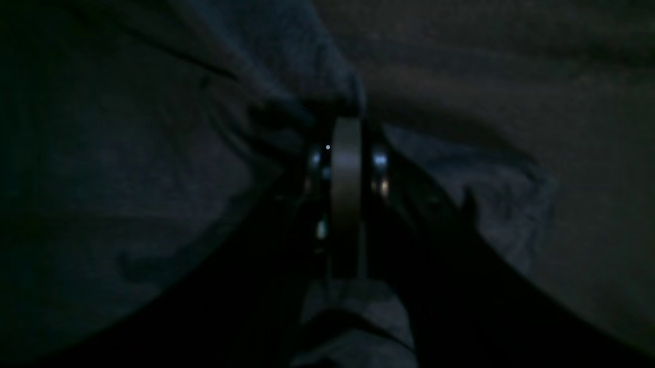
- Which of the point at (374, 322) and the point at (162, 71) is the camera farther from?
= point at (374, 322)
- Using depth, how far is the point at (649, 129) from the point at (374, 322)? Use inches. Leave out the unit.
= 7.2
- Looking at this photo, what's the depth of the point at (21, 111)? Use inches. Leave out the unit.
= 6.2
- Length of the straight line joining the point at (21, 111) and the point at (162, 71)? Use inches. Leave out the unit.
= 2.3
- Identify whichever of the point at (290, 62) and the point at (649, 129) lies farther from the camera.
= point at (649, 129)
